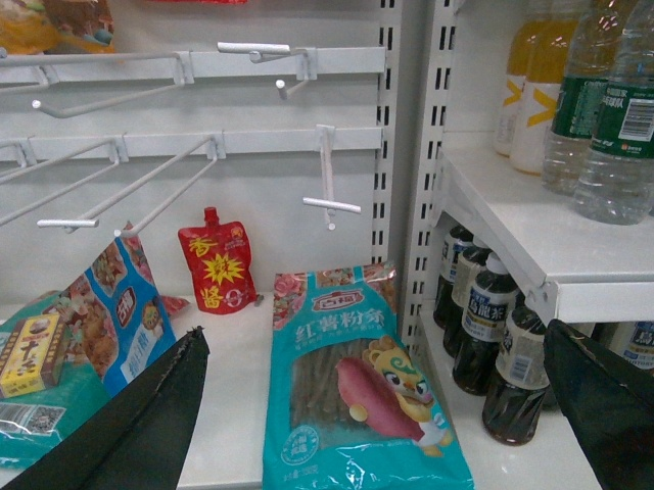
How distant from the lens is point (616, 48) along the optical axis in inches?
13.00

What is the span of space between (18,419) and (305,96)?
0.48 metres

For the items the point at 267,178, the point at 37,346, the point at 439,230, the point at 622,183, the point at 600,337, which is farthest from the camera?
the point at 439,230

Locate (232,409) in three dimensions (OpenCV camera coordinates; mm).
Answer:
(-123, 183, 485)

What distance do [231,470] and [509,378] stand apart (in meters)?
0.31

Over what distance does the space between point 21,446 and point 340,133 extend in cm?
49.1

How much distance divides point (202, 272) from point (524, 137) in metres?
0.47

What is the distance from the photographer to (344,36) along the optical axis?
51.6 cm

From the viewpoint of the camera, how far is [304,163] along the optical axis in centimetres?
59.6

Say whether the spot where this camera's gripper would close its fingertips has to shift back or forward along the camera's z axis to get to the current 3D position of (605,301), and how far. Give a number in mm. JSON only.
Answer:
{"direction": "forward", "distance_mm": 194}

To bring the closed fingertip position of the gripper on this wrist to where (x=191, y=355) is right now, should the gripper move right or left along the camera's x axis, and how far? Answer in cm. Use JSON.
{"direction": "left", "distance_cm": 4.0}

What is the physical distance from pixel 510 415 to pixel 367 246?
0.32 meters

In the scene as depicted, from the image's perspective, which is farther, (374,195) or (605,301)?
(374,195)

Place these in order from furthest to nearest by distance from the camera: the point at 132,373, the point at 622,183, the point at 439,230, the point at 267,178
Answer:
the point at 439,230
the point at 267,178
the point at 132,373
the point at 622,183

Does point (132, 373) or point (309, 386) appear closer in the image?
point (132, 373)

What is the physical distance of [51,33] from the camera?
0.44 meters

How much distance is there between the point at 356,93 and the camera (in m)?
0.55

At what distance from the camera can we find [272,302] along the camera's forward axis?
674mm

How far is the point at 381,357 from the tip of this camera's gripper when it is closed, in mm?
411

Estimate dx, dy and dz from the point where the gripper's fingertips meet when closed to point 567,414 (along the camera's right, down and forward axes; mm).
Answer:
(44, 14, -8)

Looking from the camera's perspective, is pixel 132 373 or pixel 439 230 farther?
pixel 439 230

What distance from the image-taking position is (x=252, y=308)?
26.05 inches

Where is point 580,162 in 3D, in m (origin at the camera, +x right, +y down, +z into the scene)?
(0.244, -0.093, 0.406)

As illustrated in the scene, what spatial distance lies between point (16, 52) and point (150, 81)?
0.13 metres

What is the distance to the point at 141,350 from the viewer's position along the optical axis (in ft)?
1.35

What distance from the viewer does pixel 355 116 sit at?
56.7cm

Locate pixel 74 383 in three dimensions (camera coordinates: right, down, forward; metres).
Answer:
(-0.268, 0.131, 0.418)
